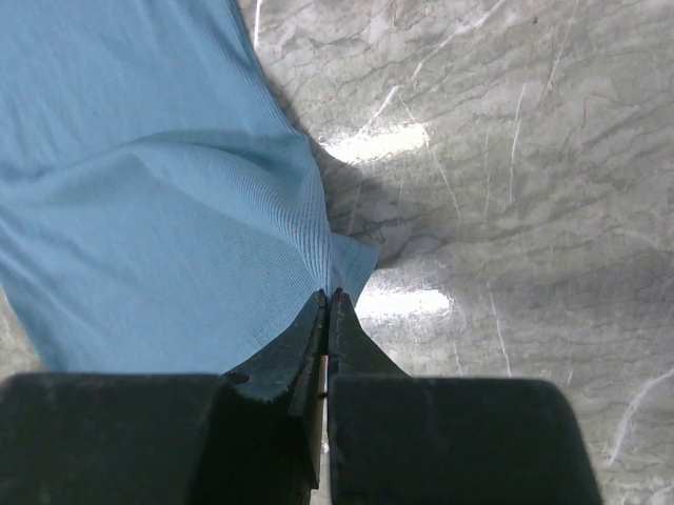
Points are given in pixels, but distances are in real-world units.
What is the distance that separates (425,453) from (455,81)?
0.18 m

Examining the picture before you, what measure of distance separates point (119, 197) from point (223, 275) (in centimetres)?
9.6

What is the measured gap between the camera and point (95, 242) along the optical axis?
1.003 ft

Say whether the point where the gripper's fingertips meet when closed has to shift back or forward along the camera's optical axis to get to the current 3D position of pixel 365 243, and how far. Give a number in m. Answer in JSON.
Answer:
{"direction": "forward", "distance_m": 0.066}

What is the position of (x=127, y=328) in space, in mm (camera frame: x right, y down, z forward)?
(-165, 59, 312)

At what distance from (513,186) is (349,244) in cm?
8.1

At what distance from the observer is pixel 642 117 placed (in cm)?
15.7

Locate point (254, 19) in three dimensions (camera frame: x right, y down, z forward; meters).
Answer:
(-0.049, -0.124, 0.219)

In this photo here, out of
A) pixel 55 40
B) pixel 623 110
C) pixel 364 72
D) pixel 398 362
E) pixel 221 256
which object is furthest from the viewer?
pixel 55 40

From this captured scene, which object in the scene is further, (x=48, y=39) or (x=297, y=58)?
(x=48, y=39)

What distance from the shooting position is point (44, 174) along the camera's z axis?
31.1cm

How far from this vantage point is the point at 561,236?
17.7 cm

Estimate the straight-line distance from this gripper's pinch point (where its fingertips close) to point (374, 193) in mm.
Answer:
78

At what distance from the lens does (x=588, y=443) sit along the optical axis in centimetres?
18.7

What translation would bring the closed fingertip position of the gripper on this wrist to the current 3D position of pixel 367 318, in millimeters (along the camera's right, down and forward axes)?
(17, 18, 74)

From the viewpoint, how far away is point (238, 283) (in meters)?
0.26

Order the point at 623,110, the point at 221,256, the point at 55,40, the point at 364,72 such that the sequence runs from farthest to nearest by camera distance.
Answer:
1. the point at 55,40
2. the point at 221,256
3. the point at 364,72
4. the point at 623,110

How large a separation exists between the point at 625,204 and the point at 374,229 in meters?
0.11

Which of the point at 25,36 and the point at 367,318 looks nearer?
the point at 367,318

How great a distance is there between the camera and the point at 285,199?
0.22 meters

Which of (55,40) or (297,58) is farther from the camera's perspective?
(55,40)

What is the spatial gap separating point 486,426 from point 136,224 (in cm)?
29.8

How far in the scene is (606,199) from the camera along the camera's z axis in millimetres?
167

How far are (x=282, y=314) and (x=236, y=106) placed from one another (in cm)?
12.3

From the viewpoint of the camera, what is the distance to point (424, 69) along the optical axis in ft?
0.62

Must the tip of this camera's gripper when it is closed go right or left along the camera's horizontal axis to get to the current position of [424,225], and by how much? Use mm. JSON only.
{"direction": "right", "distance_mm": 44}

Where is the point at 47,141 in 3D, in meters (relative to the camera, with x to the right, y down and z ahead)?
(-0.222, -0.082, 0.305)
